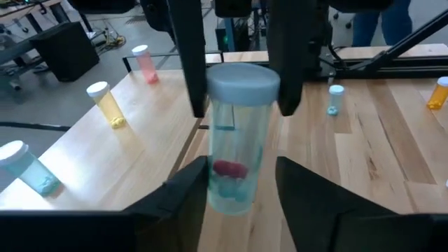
* **sideways move to the pink bottle at (143, 64):** left by 15.1 cm
* **TCP lateral offset to the pale blue-green medicine bottle at (237, 141):** left by 0.5 cm
* **the pink bottle at (143, 64) along-axis offset from the jaw tips:** 30.4 cm
